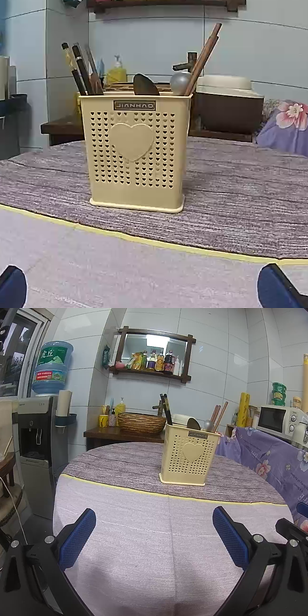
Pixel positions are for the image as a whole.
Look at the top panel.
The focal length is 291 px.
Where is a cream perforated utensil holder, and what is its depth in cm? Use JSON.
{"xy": [136, 154], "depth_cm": 37.0}
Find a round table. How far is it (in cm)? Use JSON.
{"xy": [141, 305], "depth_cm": 23.3}
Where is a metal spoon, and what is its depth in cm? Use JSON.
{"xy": [178, 82], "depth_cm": 37.4}
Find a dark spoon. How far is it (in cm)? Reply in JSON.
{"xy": [145, 84], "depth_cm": 37.6}
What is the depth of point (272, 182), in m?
0.49
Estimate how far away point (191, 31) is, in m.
1.24
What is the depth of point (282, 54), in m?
1.17
